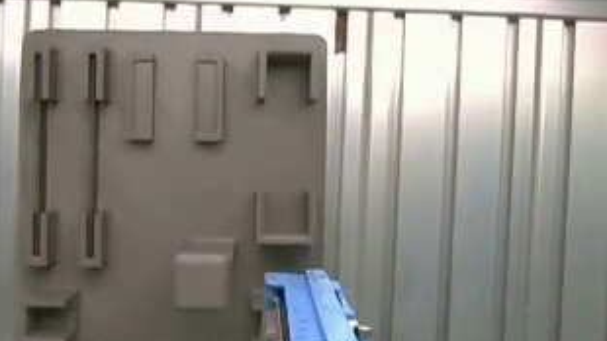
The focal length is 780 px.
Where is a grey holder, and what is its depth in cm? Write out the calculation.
Location: (175, 146)
Endpoints: (21, 188), (321, 193)
Span in the image = √((321 − 21)² + (193 − 188)²) = 300 px
Real span ≈ 20.5 cm
Distance from the camera = focal length × real span ÷ span in the image = 780 × 20.5 ÷ 300 = 53.3 cm
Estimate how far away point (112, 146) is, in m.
0.528
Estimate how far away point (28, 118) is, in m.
0.530
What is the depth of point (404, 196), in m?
0.541
